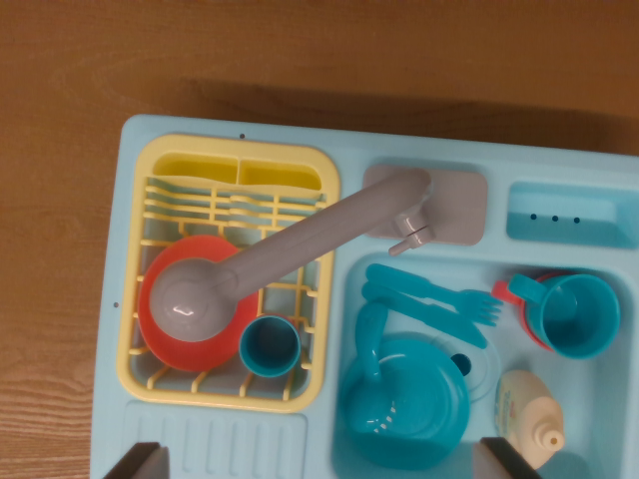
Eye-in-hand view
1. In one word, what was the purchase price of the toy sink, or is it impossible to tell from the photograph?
Unknown
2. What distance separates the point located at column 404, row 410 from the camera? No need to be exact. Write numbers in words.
Four hundred seventy-two millimetres
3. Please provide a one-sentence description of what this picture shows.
The picture shows an overhead view of a light blue toy sink on a brown wooden surface, with a grey faucet, a yellow dish rack and several pieces of toy tableware in teal and red.
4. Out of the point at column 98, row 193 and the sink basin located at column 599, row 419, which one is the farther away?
The point at column 98, row 193
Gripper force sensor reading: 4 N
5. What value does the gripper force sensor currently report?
The gripper force sensor reports 4 N.
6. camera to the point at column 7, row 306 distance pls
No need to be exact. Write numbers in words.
Five hundred twenty-nine millimetres
